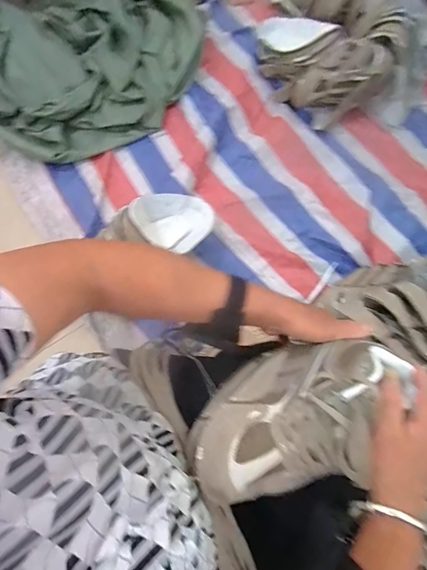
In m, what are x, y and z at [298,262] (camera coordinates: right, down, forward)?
(0.224, -0.060, 0.837)

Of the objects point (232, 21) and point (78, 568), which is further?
point (232, 21)

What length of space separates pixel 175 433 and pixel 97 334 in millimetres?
519

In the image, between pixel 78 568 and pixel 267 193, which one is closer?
pixel 78 568

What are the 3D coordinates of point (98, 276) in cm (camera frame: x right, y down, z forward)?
(-9.9, -0.8, 27.5)

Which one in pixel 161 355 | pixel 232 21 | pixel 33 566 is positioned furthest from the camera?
pixel 232 21

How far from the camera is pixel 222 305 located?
32.5 cm

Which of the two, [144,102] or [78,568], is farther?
[144,102]

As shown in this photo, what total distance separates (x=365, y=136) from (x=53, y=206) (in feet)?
2.930

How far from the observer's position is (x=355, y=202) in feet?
2.838

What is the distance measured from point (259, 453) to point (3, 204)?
3.140 ft

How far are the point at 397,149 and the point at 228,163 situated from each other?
471 mm

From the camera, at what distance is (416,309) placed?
0.554 metres

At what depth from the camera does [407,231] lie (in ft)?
2.714

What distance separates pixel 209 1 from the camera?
0.976m

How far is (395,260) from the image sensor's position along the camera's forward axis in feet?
2.552

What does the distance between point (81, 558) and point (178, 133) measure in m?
0.904

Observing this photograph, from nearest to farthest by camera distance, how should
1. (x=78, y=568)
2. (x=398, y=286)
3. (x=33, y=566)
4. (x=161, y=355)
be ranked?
(x=33, y=566)
(x=78, y=568)
(x=161, y=355)
(x=398, y=286)

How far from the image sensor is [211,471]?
1.001 feet

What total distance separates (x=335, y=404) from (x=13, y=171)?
38.99 inches

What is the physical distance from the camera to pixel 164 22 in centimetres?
89.7

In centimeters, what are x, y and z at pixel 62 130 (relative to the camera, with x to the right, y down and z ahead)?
(-40.8, -41.6, 86.2)

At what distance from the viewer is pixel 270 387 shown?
0.334 metres
